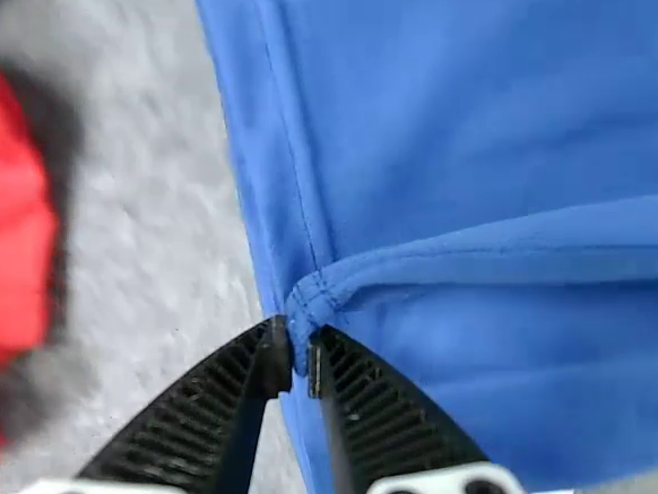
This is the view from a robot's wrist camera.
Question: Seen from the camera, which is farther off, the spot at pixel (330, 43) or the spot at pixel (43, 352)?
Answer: The spot at pixel (43, 352)

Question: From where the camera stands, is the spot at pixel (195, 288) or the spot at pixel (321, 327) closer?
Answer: The spot at pixel (321, 327)

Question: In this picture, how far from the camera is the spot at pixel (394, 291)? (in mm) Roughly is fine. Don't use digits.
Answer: One hundred forty-four millimetres

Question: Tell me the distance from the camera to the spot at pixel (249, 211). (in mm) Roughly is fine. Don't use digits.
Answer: One hundred forty-two millimetres

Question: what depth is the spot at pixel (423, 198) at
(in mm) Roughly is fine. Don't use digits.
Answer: One hundred forty-one millimetres

